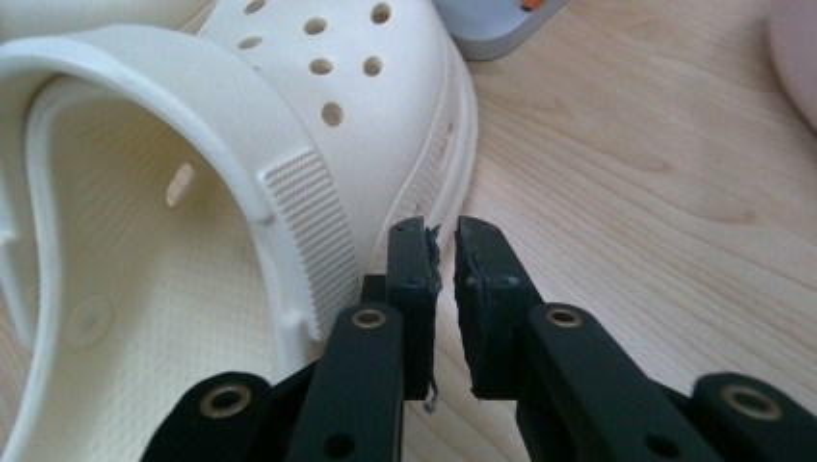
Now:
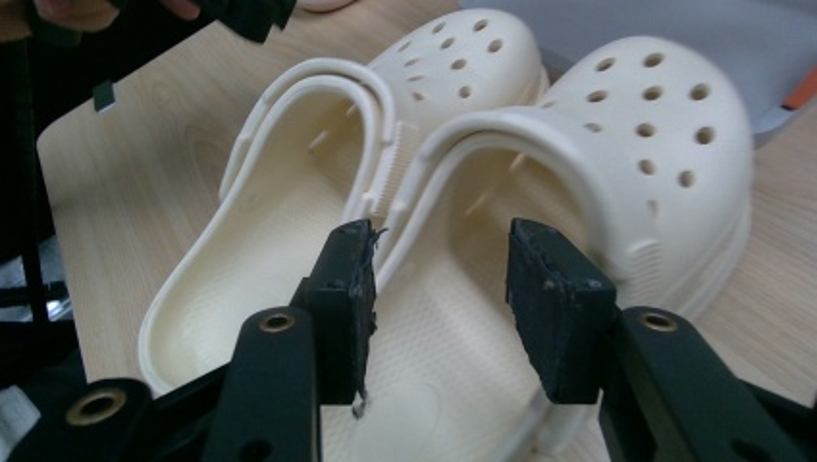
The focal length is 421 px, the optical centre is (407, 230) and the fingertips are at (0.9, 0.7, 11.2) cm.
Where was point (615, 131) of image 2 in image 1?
[280, 37]
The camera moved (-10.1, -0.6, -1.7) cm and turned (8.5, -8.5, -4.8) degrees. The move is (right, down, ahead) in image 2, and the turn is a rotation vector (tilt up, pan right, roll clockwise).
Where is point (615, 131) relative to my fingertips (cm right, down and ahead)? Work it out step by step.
Match in image 1: (280, 37)
Lens distortion: small
With the camera's turn undone = (280, 37) rotated by (-8.5, 8.5, 4.8) degrees = (363, 106)
Disparity in x = 363 - 615 = -252 px
Pixels from centre = 363 - 407 = -44 px
Depth = (focal length * move right - pixels from centre * move ahead) / disparity = (421 * (-10.1) - (-44) * (-1.7)) / (-252) = (-4252.1 - 74.8) / (-252) = -4326.9 / (-252) = 17.2 cm
Right of the camera = (x - centre x) * depth / focal length = (615 - 407) * 17.2 / 421 = 8.5 cm
Down from the camera = (y - centre y) * depth / focal length = (131 - 230) * 17.2 / 421 = -4.0 cm
From the fingertips = (right, down, depth) - fingertips = (8.5, -4.0, 17.2) - (0.9, 0.7, 11.2) = (7.6, -4.7, 6.0) cm
Would closing now pinch that exact spot? no
